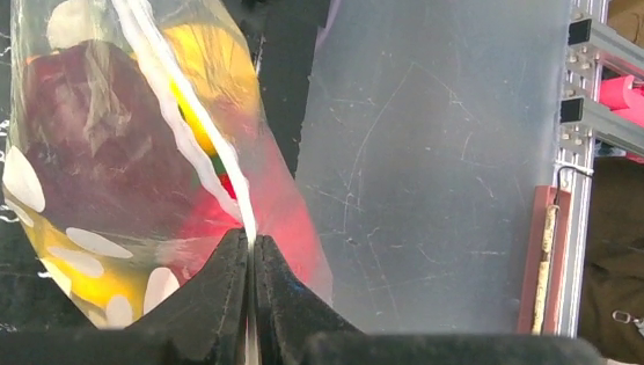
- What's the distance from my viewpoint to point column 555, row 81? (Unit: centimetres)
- 69.2 centimetres.
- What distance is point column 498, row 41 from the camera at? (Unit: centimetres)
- 62.6 centimetres.
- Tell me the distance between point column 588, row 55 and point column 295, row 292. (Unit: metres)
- 0.747 metres.
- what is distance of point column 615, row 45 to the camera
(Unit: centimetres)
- 72.4 centimetres.
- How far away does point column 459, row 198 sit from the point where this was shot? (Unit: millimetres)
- 581 millimetres.
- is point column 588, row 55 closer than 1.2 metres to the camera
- Yes.
